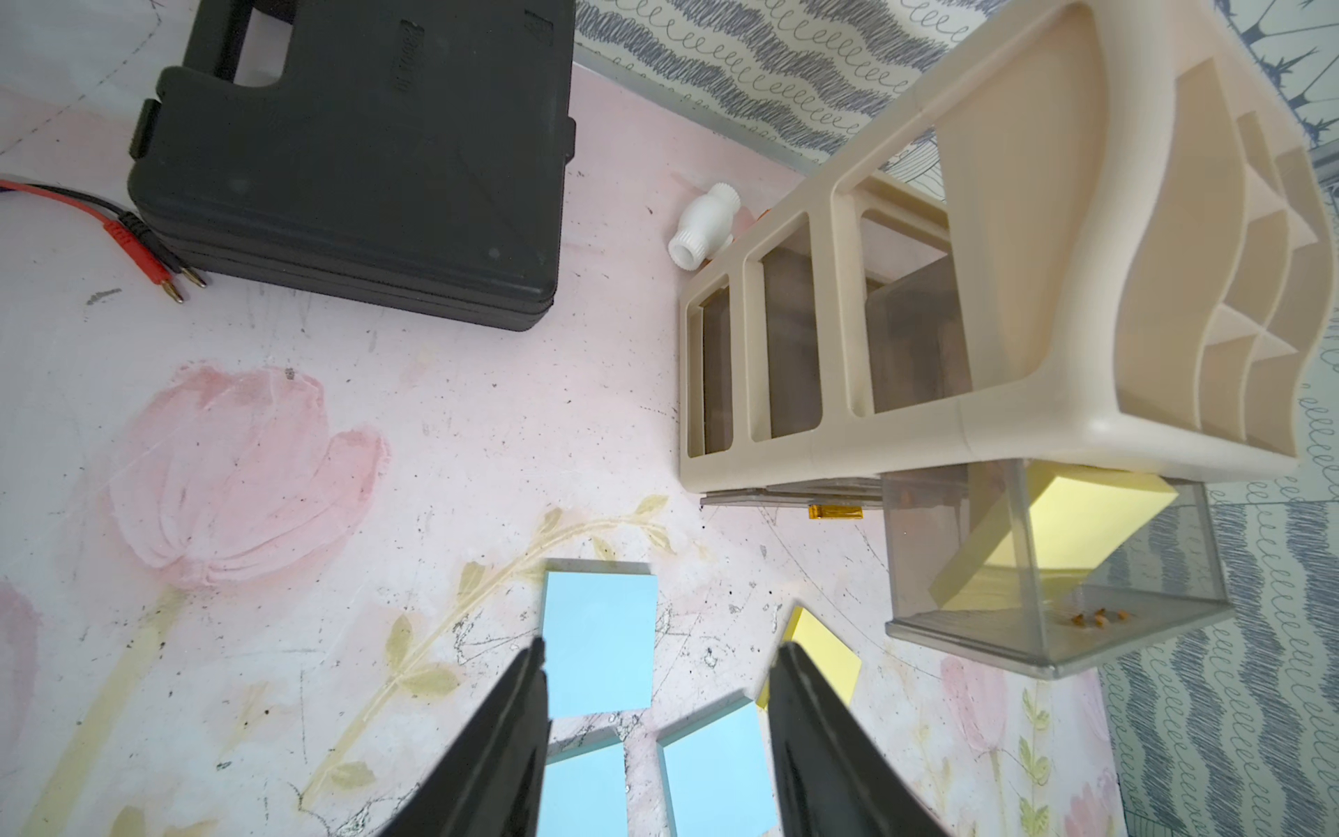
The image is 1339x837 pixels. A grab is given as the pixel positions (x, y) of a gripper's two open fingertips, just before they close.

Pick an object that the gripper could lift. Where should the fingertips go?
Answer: [[525, 641], [657, 637]]

